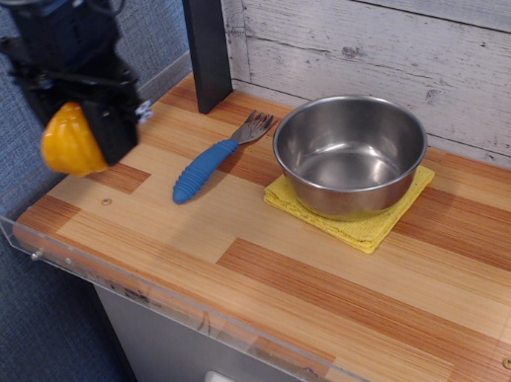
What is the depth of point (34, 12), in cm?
30.6
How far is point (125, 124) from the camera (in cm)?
37.0
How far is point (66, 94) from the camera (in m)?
0.355
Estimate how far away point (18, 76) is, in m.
0.366
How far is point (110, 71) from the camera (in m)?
0.328
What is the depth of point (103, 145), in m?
0.358
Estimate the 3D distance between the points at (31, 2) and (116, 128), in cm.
8.8
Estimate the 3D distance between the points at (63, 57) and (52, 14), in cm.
2.4
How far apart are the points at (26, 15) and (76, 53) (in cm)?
3.1
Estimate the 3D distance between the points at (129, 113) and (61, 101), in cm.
6.4
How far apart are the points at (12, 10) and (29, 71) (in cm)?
4.9
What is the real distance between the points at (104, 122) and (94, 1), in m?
0.066
